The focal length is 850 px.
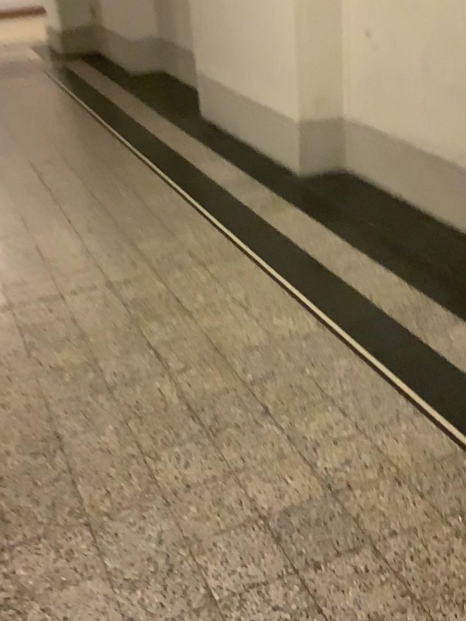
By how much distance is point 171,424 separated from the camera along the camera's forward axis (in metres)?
2.51

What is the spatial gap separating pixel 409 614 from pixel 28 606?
0.84 m

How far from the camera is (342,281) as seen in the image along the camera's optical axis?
10.7 feet

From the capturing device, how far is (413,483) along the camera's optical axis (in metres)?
2.18

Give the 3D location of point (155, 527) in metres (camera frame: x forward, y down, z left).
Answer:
(2.13, 0.54, 0.19)

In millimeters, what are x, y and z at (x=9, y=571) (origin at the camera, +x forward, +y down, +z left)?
(2035, 612, 526)

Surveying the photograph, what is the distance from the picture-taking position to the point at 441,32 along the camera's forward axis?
345 cm

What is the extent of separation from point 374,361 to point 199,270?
1.01m

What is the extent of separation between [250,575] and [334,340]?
107cm

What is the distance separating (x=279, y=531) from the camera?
2.07 metres

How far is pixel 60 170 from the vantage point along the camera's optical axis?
4766 mm

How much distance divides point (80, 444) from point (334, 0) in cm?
277

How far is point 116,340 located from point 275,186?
1.61 meters

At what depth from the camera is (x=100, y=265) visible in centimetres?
357

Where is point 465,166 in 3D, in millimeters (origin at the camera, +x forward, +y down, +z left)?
(3526, -608, -982)

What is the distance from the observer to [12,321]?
10.4 ft

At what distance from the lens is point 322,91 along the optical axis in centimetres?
439
